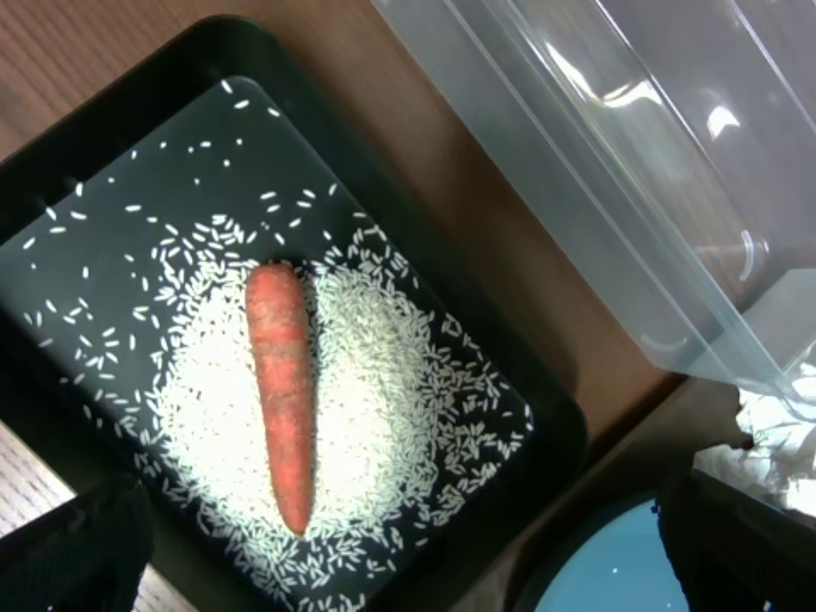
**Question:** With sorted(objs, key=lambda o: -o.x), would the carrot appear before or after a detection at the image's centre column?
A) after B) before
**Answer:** A

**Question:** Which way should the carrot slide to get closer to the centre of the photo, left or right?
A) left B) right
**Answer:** B

